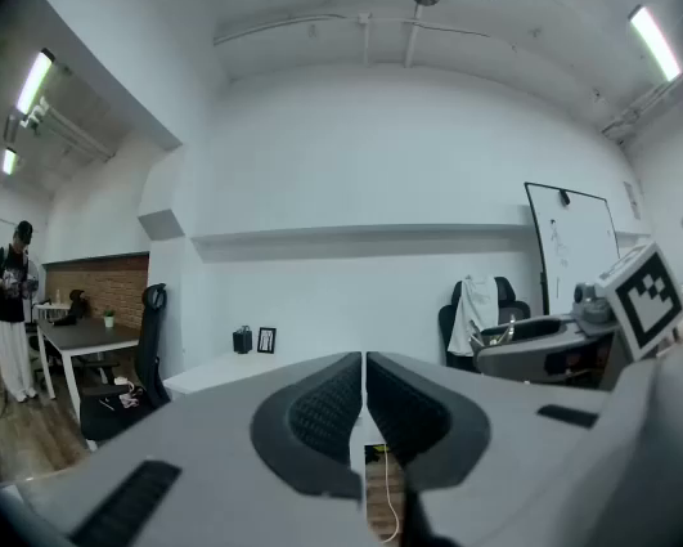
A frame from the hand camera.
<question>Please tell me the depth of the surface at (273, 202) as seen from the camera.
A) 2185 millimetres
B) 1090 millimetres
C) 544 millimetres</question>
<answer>B</answer>
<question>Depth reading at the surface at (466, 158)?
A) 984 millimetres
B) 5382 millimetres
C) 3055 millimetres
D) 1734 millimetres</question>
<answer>A</answer>
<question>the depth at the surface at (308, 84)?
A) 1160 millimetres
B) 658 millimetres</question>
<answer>A</answer>
